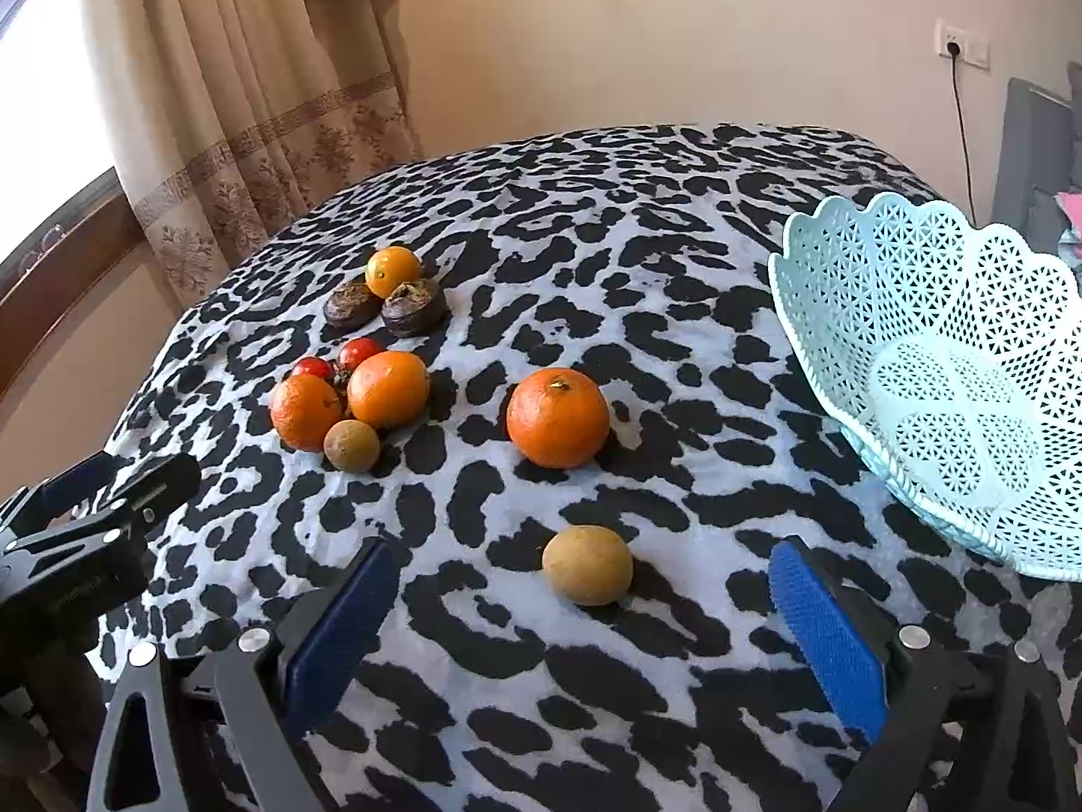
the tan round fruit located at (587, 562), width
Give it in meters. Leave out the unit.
0.03
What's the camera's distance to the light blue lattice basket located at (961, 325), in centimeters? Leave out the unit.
19
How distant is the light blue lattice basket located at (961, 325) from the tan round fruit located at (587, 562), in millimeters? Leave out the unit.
236
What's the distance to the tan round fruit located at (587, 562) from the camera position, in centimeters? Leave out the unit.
13
